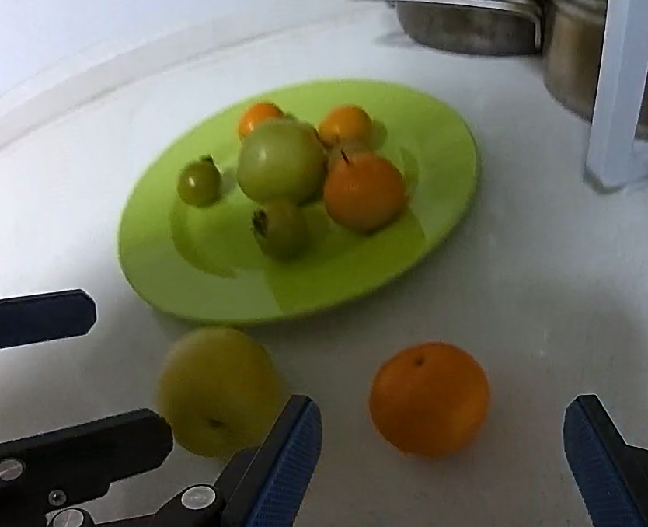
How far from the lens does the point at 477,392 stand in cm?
14.9

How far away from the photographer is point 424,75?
372 millimetres

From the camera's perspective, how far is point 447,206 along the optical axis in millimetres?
228

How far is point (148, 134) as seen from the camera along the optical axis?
1.337 ft

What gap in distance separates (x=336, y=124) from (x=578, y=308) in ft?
0.566

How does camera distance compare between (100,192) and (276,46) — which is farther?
(276,46)

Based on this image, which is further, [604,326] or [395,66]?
[395,66]

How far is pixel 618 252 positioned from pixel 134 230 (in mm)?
274

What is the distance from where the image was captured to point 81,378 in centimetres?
23.4

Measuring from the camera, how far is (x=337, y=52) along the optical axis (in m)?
0.443

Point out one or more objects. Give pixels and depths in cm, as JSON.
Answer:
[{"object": "orange", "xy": [429, 398], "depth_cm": 14.8}, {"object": "big green apple", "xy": [281, 163], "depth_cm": 24.9}, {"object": "lime-green plate", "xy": [429, 214], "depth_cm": 23.1}, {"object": "yellow fruit", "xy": [219, 389], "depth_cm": 16.0}]

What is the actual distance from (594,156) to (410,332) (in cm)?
13.3

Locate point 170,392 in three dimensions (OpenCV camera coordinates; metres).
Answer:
(-0.057, 0.045, 0.164)

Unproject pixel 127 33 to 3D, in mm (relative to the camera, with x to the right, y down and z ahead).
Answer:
(-250, -267, 494)

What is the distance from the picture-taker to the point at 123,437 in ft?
0.371

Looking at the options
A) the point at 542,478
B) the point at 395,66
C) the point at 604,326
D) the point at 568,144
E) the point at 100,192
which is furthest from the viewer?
the point at 395,66

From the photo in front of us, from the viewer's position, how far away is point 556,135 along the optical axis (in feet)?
0.928

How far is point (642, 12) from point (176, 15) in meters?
0.499
